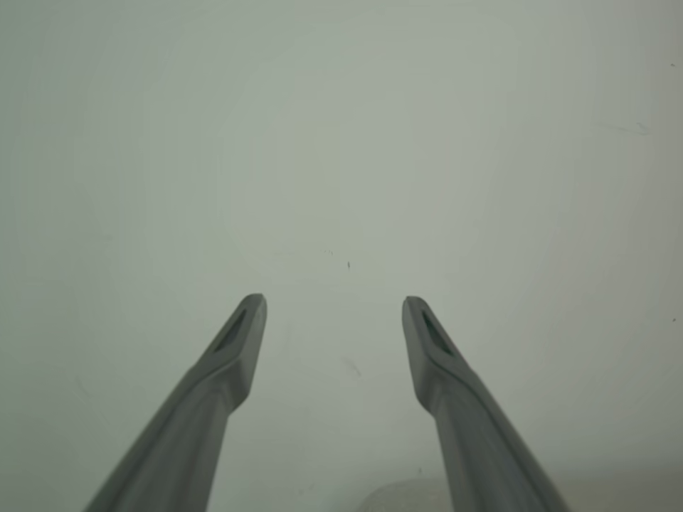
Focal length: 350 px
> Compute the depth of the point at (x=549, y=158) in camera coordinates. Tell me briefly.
About 523 millimetres.
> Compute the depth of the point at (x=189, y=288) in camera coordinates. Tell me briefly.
About 519 millimetres.
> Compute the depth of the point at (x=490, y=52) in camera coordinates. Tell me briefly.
About 507 millimetres.
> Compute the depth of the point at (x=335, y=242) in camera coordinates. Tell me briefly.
About 523 millimetres.
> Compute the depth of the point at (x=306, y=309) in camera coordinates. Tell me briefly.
About 529 millimetres.
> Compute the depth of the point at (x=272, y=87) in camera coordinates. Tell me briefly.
About 503 millimetres.
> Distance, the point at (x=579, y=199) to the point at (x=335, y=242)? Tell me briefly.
Roughly 375 millimetres.
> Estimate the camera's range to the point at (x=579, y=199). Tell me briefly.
It's roughly 528 millimetres from the lens.
